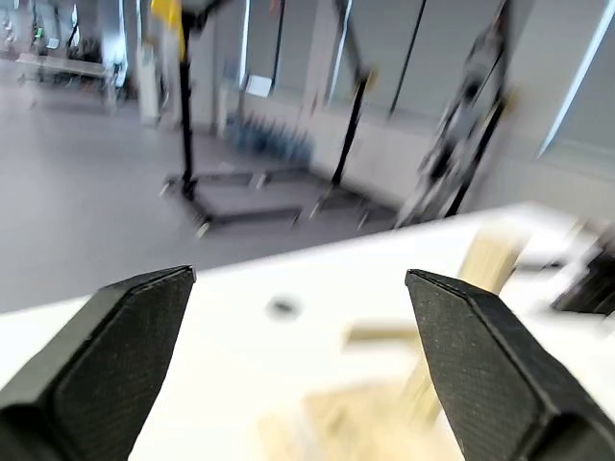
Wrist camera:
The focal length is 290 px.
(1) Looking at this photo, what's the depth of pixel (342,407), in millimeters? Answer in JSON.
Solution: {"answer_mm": 326}
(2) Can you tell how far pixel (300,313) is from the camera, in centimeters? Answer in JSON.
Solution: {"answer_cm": 49.2}
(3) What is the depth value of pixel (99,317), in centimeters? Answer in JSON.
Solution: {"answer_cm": 6.1}
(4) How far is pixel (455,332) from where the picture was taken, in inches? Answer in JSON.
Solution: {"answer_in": 2.8}
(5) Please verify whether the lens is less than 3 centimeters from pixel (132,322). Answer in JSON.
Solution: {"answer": false}
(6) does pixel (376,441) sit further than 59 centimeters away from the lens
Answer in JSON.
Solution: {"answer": false}
